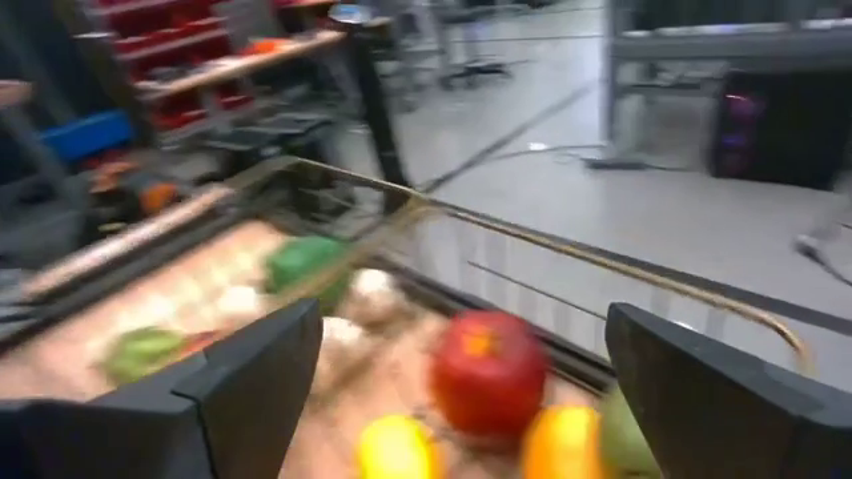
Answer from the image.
Nudge the lemon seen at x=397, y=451 a little rightward in the picture: are the green fruit seen at x=626, y=451 and the lemon then further apart or closer together?
=> Closer together.
A person stands opposite the camera, facing it. Is 'reach left from the green fruit seen at x=626, y=451' the right advice for getting the lemon?
=> No.
